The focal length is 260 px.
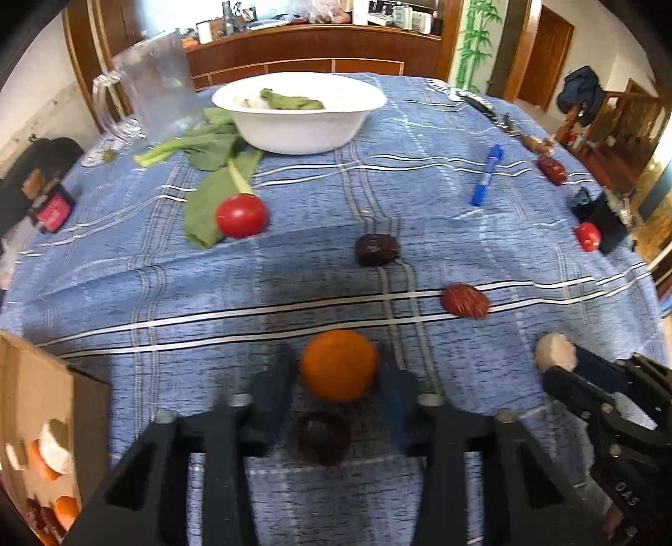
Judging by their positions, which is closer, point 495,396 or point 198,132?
point 495,396

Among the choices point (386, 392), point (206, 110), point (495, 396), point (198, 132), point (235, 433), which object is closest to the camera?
point (235, 433)

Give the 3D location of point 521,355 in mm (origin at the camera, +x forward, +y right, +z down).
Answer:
(123, 114, 44)

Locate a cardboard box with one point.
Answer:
(34, 391)

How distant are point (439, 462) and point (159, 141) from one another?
0.351 meters

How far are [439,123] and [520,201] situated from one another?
13.9 centimetres

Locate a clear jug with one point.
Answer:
(156,88)

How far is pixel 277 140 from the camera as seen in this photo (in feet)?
0.590

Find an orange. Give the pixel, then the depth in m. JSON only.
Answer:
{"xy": [338, 366], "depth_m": 0.101}

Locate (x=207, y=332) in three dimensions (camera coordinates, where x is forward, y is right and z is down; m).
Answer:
(0.129, -0.071, 0.027)

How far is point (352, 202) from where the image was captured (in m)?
0.176

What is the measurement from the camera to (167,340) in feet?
0.413

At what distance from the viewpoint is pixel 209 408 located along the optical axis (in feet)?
0.362

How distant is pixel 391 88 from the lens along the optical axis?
0.293m

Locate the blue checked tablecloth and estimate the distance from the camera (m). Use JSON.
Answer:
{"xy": [319, 294], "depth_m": 0.141}

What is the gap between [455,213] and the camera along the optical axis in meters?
0.164

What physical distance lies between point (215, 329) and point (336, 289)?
71mm

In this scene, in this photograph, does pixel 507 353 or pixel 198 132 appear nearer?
pixel 507 353

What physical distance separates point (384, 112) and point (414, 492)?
13.49 inches

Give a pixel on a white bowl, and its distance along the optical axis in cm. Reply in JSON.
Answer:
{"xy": [300, 126], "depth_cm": 16.5}

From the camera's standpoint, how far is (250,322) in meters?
0.132

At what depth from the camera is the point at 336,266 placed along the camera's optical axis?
0.486 feet
